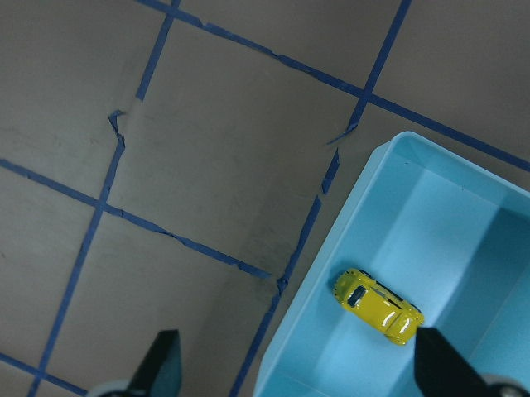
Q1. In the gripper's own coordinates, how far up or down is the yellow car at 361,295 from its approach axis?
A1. 7.2 cm down

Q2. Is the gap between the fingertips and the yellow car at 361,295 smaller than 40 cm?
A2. yes

